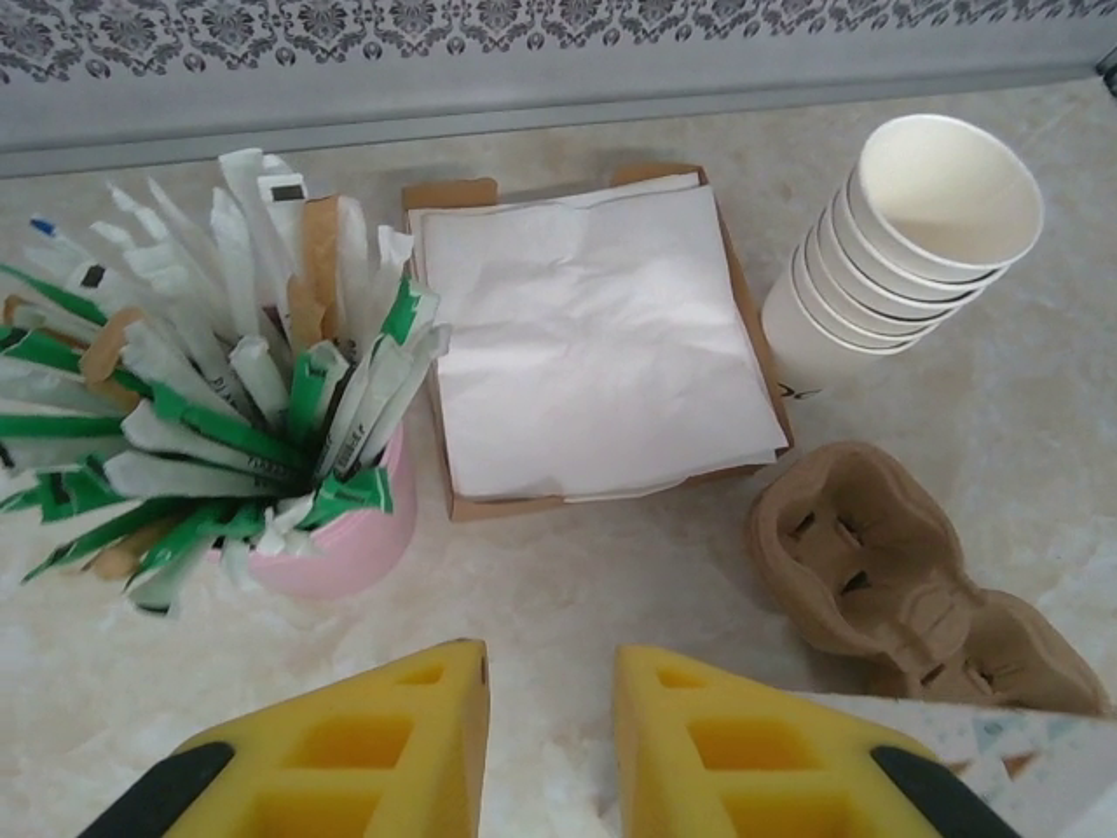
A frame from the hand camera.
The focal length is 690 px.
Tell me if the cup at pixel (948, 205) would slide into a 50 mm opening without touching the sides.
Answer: no
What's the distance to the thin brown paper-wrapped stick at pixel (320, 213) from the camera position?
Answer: approximately 233 mm
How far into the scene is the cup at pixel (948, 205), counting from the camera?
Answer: approximately 338 mm
